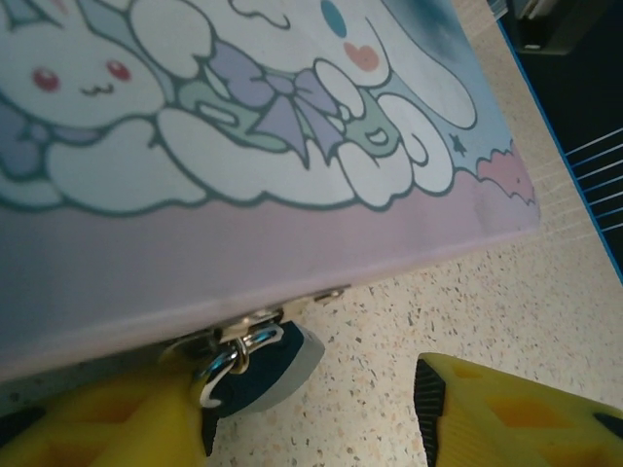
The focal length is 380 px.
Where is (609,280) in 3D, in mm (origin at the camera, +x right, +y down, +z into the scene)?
(316, 51, 397)

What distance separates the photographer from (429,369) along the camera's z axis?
8.3cm

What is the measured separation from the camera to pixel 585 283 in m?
0.34

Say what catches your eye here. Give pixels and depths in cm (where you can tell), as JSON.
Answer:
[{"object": "small dark padlock", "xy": [268, 374], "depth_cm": 8.9}, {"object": "pale cartoon-printed tin box", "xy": [293, 244]}]

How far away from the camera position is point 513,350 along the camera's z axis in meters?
0.22

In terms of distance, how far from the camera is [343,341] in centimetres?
14.0

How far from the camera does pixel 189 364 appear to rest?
0.08 m

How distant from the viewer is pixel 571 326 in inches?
11.24

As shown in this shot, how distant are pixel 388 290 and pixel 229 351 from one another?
107mm

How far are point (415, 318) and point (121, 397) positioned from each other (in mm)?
131

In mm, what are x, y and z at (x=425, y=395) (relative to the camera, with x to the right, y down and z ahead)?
(26, 37, 86)

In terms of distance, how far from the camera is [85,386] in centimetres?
7.2

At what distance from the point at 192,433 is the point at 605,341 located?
37.3 cm

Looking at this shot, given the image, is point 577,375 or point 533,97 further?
point 533,97

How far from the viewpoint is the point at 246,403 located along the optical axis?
0.289 feet

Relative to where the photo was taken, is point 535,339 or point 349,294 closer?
point 349,294

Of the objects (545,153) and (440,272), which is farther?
(545,153)

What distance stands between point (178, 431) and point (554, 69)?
2.100ft
